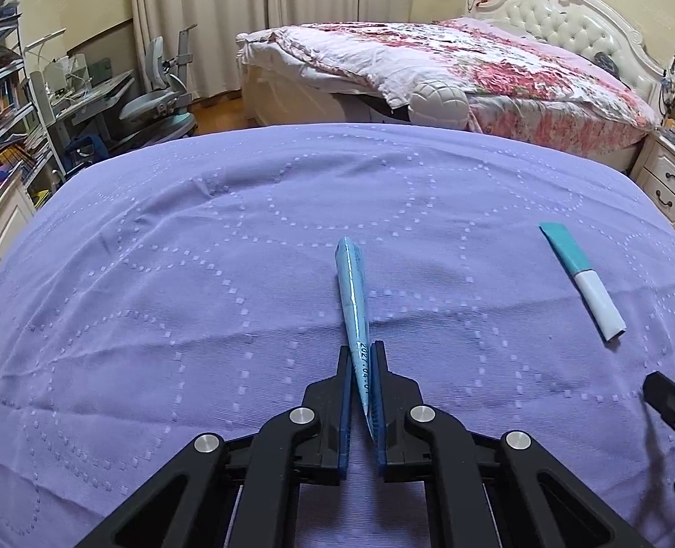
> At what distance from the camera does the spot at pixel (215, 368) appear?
12.5 cm
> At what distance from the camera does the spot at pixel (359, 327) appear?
12.4 cm
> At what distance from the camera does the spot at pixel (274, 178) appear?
21.7 cm
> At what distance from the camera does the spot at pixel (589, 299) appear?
13.1 cm
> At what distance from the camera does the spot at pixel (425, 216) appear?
18.4 cm
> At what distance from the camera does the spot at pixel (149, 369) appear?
12.3 cm
